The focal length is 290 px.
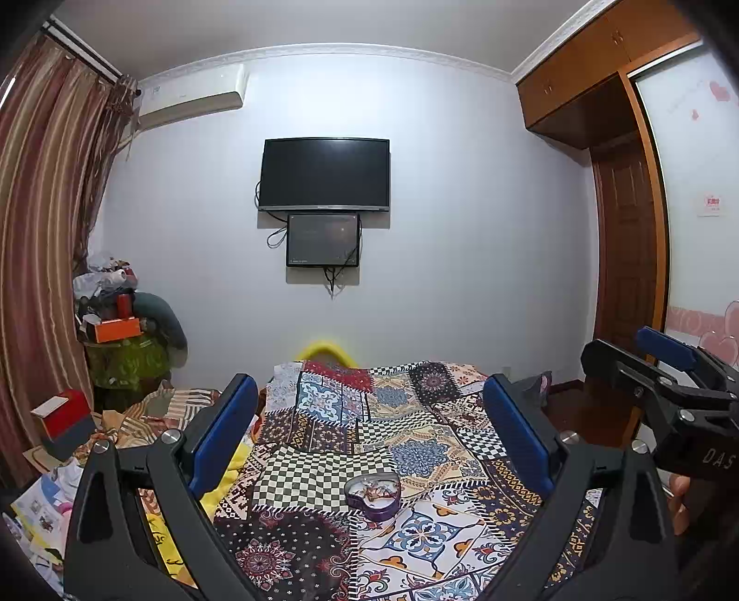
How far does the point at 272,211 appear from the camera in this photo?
1460mm

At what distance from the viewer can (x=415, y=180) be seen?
158.6cm

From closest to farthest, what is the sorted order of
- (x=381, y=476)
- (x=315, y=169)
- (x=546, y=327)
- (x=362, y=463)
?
(x=381, y=476) → (x=362, y=463) → (x=315, y=169) → (x=546, y=327)

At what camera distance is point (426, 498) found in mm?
382

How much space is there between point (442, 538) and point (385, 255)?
4.793ft

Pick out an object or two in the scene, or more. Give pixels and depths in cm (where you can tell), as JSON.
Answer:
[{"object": "TV", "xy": [324, 174], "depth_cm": 146.0}, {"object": "wooden wardrobe", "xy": [621, 257]}, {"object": "purple heart-shaped jewelry box", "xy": [373, 498], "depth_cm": 39.6}, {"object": "patchwork bedspread", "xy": [416, 416], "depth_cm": 74.0}]

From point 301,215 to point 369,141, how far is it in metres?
0.58

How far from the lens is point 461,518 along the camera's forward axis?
31.5 centimetres

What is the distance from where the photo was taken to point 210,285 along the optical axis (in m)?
1.52

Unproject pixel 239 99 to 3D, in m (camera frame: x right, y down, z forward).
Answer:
(-0.827, -1.267, 1.339)

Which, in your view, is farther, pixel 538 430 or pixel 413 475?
pixel 413 475

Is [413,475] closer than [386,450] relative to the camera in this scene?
Yes

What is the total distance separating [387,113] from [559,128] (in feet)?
4.22

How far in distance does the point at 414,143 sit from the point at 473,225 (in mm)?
626

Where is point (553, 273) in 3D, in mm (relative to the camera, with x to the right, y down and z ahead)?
(1338, -196, 1763)

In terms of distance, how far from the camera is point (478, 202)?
1642 mm

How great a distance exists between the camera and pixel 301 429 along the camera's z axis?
2.043 ft

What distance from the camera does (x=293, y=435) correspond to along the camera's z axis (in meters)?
0.59
